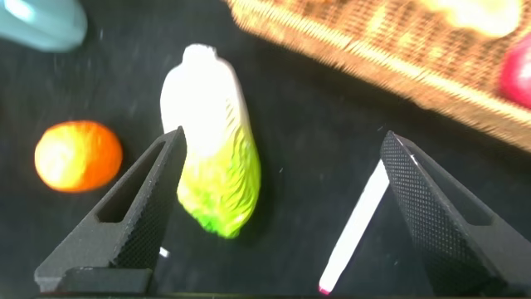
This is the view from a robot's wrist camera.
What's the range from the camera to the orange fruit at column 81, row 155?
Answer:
10.2 in
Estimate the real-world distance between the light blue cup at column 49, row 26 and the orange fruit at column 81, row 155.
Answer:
5.4 in
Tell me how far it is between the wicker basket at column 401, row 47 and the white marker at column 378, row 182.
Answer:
5.0 in
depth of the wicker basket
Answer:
9.7 in
